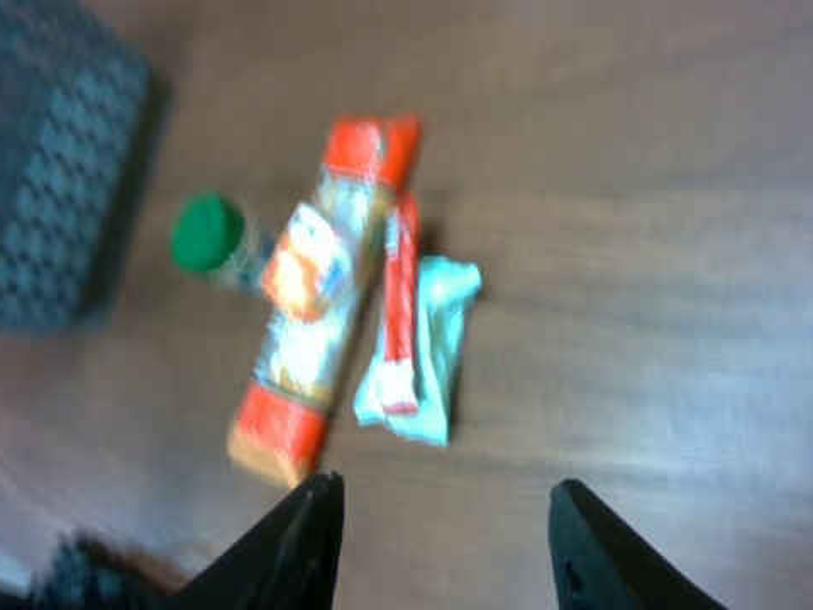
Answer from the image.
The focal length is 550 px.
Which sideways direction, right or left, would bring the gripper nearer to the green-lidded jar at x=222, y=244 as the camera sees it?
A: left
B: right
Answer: A
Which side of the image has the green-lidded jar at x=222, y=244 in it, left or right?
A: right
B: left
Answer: B
